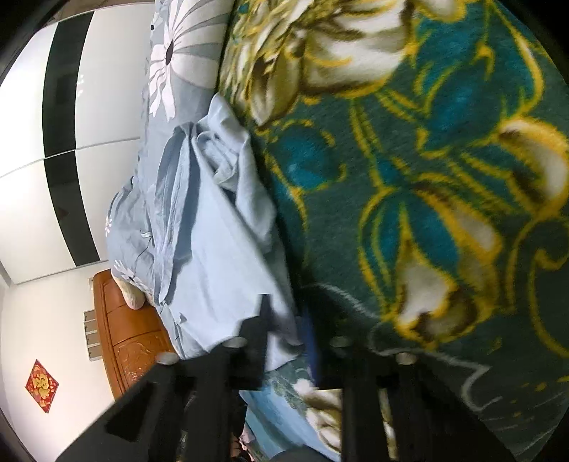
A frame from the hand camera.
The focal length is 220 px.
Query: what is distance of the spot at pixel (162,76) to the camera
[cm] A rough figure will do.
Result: Approximately 18 cm
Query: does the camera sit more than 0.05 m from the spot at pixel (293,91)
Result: Yes
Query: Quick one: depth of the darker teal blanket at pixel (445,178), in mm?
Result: Approximately 57 mm
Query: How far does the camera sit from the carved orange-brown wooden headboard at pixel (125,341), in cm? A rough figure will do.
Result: Approximately 102 cm
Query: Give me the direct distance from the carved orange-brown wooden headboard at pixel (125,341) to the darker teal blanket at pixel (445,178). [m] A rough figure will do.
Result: Approximately 1.58 m
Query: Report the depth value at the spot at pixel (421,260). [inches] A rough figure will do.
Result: Approximately 3 in
